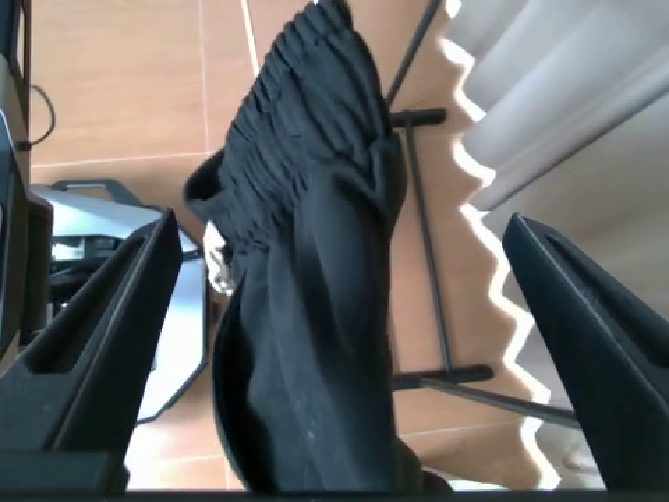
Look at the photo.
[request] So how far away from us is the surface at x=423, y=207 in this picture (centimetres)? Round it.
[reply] Around 136 centimetres.
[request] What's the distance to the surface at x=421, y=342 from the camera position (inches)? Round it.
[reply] Somewhere near 51 inches.
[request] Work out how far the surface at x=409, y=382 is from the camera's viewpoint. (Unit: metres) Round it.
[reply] I'd estimate 1.24 metres.
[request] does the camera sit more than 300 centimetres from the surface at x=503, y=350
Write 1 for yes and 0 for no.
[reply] 0
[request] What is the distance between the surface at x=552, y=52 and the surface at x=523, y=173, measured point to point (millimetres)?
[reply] Just about 270 millimetres.
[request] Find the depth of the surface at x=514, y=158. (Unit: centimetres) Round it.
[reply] The depth is 127 centimetres.
